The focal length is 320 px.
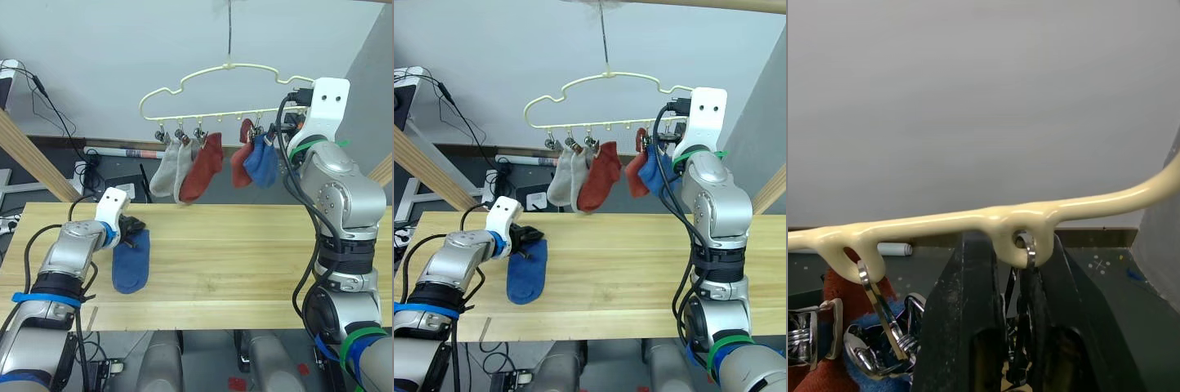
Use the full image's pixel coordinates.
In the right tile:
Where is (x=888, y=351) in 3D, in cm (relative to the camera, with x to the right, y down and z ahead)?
(-2.8, 4.6, 9.3)

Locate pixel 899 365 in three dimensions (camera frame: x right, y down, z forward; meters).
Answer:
(-0.024, 0.048, 0.090)

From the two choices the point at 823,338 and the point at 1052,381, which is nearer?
the point at 1052,381

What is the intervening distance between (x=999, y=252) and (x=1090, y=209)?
0.022 m

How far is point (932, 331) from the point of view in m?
0.061

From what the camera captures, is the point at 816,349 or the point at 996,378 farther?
the point at 816,349

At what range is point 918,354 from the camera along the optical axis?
0.196ft

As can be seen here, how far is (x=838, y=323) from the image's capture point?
3.96 inches

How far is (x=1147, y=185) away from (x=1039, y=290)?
3.4 cm

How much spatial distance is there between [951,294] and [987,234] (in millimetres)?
15

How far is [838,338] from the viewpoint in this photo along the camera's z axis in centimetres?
9.9

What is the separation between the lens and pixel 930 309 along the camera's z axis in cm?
6.5

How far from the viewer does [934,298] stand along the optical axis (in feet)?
0.219

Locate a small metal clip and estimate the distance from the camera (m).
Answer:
(1028,247), 0.072 m

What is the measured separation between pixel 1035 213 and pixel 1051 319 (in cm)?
2.1

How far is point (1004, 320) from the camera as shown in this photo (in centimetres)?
6.4

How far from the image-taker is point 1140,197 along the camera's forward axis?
0.071m

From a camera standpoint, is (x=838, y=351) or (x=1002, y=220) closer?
(x=1002, y=220)
